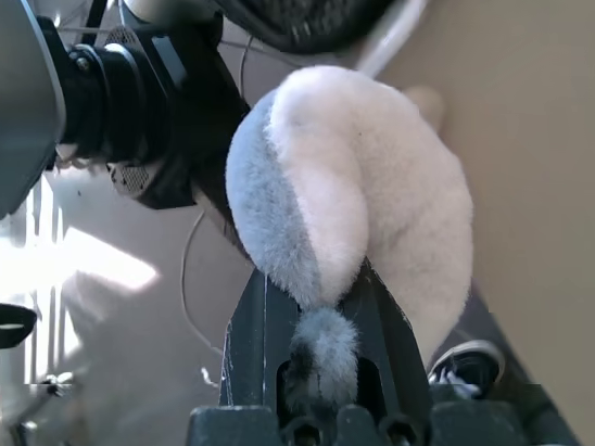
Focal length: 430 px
**Question:** Which is more close to camera, pixel <403, 395> or pixel <384, 122>?
**Answer:** pixel <403, 395>

**Question:** Next: pixel <397, 376> or pixel <324, 123>, which is closer to the camera?
**Answer:** pixel <397, 376>

**Question:** How far into the scene is pixel <256, 343>, counting from the camera? Report lengths in meters.
**Answer:** 0.084m

**Question:** the depth at pixel <356, 295>? Report lengths in meters.
**Answer:** 0.097m

**Question:** How far from the camera would you say pixel <328, 257> is? Report lengths in meters.
**Answer:** 0.095m

**Question:** Not the pixel distance, the real one: how far is pixel <356, 295> from pixel <328, 257>? Report lengths in meters.
**Answer:** 0.011m

**Question:** So how far is pixel <397, 376> from pixel <384, 122>? Report lengths in meters.
**Answer:** 0.066m

